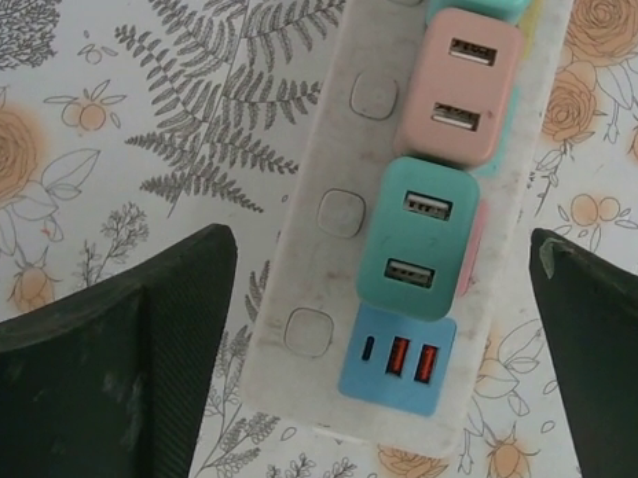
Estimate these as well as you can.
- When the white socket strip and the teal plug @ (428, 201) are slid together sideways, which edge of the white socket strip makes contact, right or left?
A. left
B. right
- B
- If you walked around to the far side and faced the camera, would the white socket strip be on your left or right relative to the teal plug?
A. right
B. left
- A
